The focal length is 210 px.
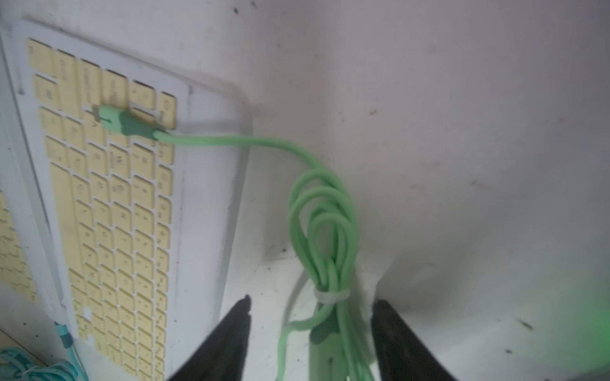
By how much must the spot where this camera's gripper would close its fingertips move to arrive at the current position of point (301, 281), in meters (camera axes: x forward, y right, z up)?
(0.016, -0.003, 0.006)

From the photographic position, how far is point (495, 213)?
0.252 ft

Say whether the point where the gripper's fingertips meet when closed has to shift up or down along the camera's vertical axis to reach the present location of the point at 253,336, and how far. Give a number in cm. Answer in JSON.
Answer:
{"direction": "down", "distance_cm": 3.7}

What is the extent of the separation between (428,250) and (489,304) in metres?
0.032

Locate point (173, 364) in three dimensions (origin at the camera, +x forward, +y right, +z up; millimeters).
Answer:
(172, -108, -132)

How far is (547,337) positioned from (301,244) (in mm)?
103

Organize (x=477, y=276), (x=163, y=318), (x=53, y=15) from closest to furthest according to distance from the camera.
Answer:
(x=477, y=276) < (x=53, y=15) < (x=163, y=318)

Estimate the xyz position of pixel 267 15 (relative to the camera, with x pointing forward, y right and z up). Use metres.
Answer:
(0.079, -0.014, 0.061)

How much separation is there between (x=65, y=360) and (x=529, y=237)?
439mm

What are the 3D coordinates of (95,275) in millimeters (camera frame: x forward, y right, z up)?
(161, -160, -60)

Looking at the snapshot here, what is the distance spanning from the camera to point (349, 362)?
0.088 m

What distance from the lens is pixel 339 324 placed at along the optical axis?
9.1 cm

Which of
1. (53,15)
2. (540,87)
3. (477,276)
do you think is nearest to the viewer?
(540,87)

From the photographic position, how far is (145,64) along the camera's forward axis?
97 millimetres

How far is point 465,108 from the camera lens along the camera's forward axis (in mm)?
69

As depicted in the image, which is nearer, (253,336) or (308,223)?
(308,223)

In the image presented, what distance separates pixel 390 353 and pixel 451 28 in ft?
0.336

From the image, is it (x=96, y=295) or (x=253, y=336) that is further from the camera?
(x=96, y=295)

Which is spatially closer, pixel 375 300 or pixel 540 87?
pixel 540 87

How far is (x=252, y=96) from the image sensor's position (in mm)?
89

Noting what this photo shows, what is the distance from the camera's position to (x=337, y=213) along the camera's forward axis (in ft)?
0.277

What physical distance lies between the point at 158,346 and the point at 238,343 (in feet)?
0.466

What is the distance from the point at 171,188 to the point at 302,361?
0.122 meters

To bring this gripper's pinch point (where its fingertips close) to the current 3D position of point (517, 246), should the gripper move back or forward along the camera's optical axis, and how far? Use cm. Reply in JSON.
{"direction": "back", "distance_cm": 1.7}

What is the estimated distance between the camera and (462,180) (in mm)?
77

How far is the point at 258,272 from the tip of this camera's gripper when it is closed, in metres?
0.038

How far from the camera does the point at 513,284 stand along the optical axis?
3.26 inches
